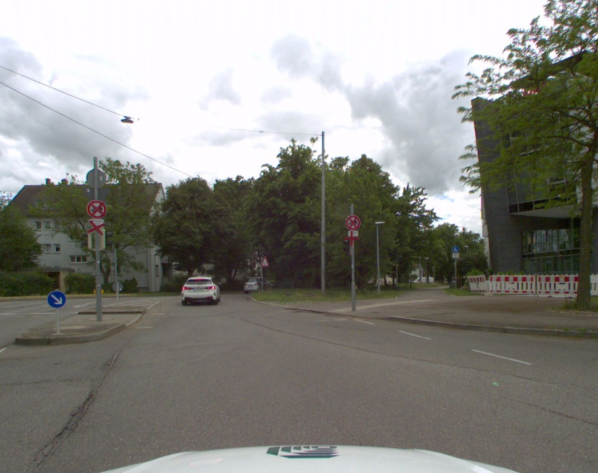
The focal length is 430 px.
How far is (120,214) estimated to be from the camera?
142ft

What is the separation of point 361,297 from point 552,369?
16023mm

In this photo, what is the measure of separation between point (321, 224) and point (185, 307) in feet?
33.3

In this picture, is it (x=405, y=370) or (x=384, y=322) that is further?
(x=384, y=322)

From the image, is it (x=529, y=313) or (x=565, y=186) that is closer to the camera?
(x=529, y=313)

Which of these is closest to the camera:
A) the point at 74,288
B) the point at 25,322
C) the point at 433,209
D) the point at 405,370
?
the point at 405,370

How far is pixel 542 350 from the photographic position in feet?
26.8

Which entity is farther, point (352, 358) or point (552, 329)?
point (552, 329)

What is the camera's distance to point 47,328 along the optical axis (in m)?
11.4

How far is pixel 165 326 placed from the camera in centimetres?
1270

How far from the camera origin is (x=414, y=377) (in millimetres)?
5949

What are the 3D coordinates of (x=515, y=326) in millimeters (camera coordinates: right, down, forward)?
(5587, 2317, 10939)

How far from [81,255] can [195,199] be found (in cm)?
1984

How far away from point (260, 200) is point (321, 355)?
2480 centimetres

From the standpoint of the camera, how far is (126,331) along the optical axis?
1161 cm

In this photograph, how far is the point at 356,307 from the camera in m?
17.7

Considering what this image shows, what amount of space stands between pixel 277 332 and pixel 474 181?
33.1 ft

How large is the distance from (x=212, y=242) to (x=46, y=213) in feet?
56.7

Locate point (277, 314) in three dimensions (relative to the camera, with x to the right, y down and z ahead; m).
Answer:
(-0.84, 2.99, 16.35)

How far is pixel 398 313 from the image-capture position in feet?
48.6

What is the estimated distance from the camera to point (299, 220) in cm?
3052

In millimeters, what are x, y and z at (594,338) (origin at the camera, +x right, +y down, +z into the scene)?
(6714, 2301, 9601)

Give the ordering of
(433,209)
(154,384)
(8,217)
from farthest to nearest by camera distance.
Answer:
(433,209)
(8,217)
(154,384)
